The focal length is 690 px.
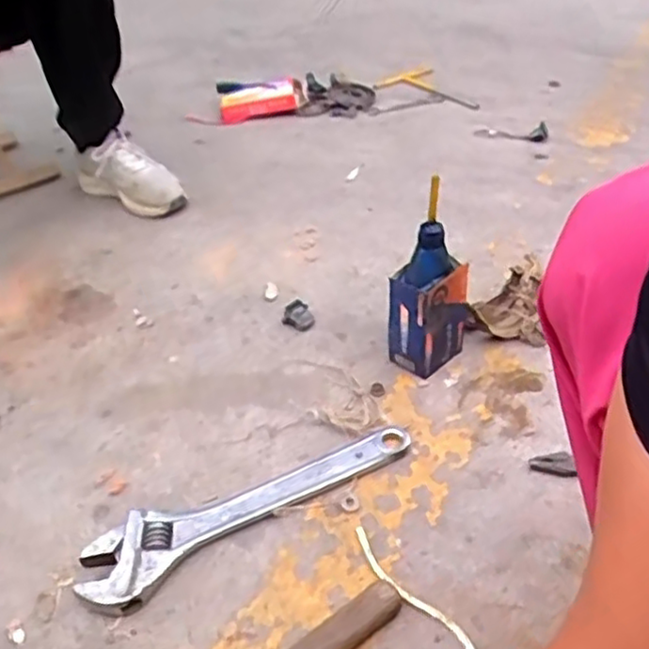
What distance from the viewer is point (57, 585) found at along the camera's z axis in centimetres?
65.5

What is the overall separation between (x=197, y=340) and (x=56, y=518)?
0.300 m

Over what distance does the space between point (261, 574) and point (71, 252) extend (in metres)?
0.696

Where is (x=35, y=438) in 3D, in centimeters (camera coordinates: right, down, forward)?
(-34.2, 13.5, 81.0)

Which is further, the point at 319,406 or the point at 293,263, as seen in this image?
the point at 293,263

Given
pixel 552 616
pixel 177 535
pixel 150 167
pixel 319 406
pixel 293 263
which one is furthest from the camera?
pixel 150 167

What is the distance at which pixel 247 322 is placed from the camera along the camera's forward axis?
943mm

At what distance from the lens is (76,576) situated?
2.163 feet

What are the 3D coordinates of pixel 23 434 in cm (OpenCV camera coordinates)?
(-35.8, 13.1, 81.8)

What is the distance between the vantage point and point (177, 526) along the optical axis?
2.231ft

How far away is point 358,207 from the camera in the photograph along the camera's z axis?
120.7 centimetres

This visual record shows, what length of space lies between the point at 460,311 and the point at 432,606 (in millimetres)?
352

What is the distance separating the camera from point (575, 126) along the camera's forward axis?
1.393 m

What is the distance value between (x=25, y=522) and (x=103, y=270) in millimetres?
471

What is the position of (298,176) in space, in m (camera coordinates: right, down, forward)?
(-0.050, -0.286, 1.322)

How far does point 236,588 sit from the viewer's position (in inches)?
25.33

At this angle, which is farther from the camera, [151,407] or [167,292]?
[167,292]

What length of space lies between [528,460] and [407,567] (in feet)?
0.604

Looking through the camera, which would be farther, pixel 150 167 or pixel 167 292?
pixel 150 167

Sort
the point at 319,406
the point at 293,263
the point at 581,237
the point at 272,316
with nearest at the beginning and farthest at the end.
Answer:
the point at 581,237, the point at 319,406, the point at 272,316, the point at 293,263

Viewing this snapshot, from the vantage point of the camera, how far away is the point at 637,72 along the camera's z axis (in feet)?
5.429

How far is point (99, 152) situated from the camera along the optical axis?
1.187 meters

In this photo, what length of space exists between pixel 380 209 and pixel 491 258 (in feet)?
0.772
